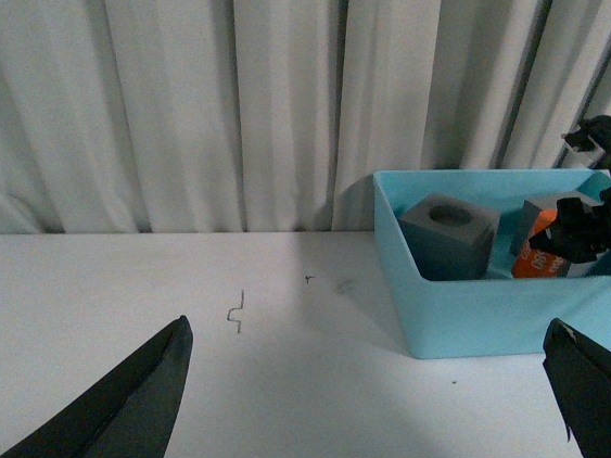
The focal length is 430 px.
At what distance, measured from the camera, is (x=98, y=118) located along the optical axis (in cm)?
52.6

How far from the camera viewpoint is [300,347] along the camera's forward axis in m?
0.45

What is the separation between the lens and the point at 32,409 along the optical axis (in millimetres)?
389

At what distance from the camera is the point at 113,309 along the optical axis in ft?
1.64

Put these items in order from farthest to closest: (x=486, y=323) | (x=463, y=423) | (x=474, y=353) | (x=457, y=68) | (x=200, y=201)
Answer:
(x=200, y=201) > (x=457, y=68) > (x=474, y=353) > (x=486, y=323) > (x=463, y=423)

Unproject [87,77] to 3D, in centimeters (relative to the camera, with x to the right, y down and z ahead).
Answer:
(-24.7, -17.1, 49.7)

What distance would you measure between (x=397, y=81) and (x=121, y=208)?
1.330 ft

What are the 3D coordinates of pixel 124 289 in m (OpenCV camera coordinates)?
(-0.219, 0.073, 0.529)

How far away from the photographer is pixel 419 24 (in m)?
0.47

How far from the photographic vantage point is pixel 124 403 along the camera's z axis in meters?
0.07

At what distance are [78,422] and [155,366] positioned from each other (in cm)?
1.6

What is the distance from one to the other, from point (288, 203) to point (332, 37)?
0.732 feet

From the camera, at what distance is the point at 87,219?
61.4 centimetres

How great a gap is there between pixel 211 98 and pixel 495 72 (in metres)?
0.34

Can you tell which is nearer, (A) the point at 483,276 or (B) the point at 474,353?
(B) the point at 474,353

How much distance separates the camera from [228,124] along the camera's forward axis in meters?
0.53

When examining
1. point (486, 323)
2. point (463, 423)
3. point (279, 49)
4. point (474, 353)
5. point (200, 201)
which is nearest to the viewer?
point (463, 423)

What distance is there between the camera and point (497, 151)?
0.58 metres

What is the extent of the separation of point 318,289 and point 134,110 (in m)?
0.30

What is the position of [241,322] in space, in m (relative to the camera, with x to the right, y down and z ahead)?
(-0.070, 0.103, 0.478)

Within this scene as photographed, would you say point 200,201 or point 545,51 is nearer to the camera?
point 545,51

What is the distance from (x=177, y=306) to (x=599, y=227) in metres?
0.44

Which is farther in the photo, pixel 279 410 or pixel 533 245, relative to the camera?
pixel 533 245
